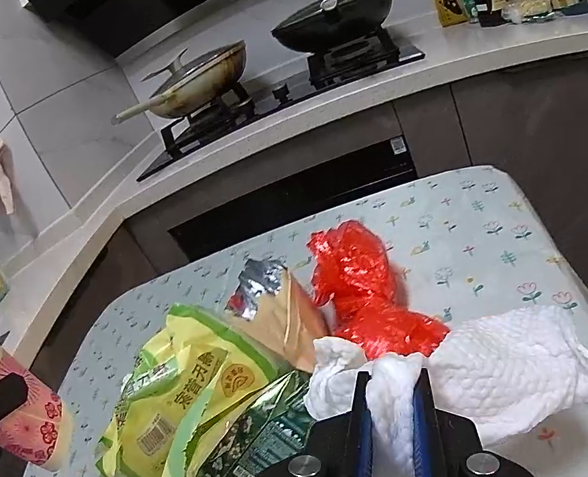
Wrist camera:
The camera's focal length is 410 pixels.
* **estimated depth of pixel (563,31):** 658 millimeters
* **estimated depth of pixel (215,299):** 501 millimeters
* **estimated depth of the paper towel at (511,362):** 118 millimeters
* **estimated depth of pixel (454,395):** 113 millimeters
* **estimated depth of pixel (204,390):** 227 millimeters
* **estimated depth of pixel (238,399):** 240 millimeters
